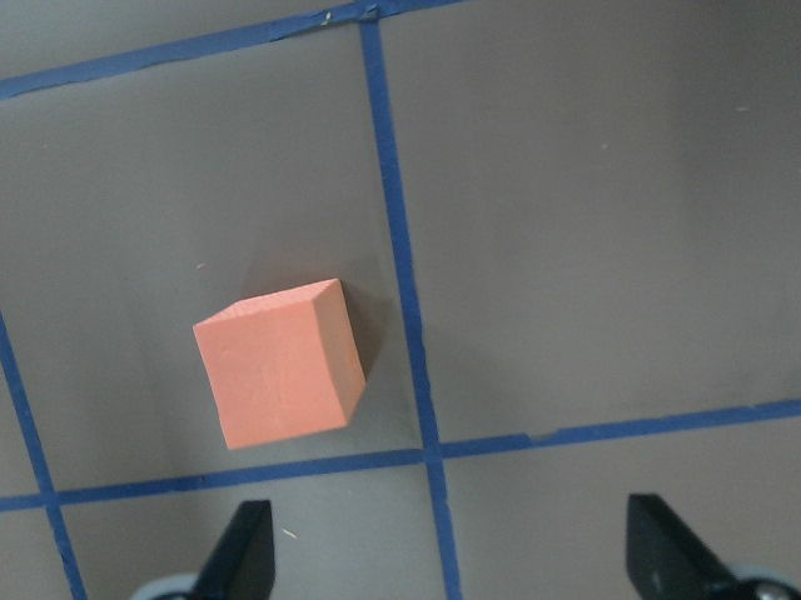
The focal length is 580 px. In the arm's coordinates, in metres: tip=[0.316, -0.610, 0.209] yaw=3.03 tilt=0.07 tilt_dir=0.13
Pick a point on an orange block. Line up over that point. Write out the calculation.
Orange block: at (279, 355)
Going straight down, the gripper lands at: (447, 354)
Error right in the picture ≈ -0.085 m
Error up in the picture ≈ 0.016 m
Picture right, in the arm's axes = (cos(yaw), sin(yaw)) = (cos(3.03), sin(3.03)) = (-0.994, 0.111)
Picture up, in the arm's axes = (-sin(yaw), cos(yaw)) = (-0.111, -0.994)
Move = error right * picture right + error up * picture up = -0.085 * (-0.994, 0.111) + 0.016 * (-0.111, -0.994) = (0.083, -0.025) m
Target = tip + move = (0.316, -0.610) + (0.083, -0.025) = (0.399, -0.635) m
Length of the move = sqrt(0.083^2 + (-0.025)^2) = 0.087 m
Lined up already (within 0.02 m)? 0.087 >= 0.02, so no
